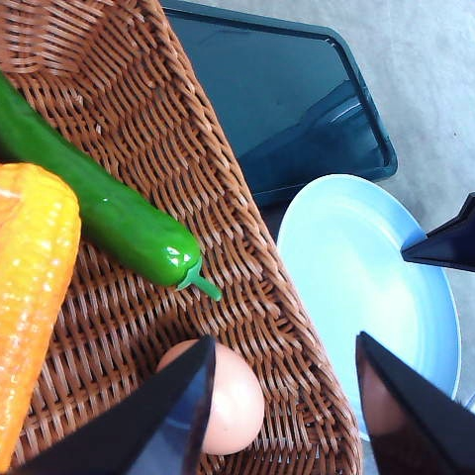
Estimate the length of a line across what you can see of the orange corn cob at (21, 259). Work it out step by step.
Real size ≈ 9.7 cm
Edge pixels: (21, 163), (21, 427)
Apparent size = 427 - 163 = 264 px
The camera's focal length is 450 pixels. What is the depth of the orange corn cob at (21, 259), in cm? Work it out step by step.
Distance from the camera = focal length * real size / apparent size = 450 * 9.7 / 264 = 16.5 cm
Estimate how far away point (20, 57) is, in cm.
23.3
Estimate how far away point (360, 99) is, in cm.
46.9
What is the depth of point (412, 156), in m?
0.504
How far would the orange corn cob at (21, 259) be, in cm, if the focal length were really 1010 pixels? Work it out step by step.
Distance from the camera = focal length * real size / apparent size = 1010 * 9.7 / 264 = 37.1 cm
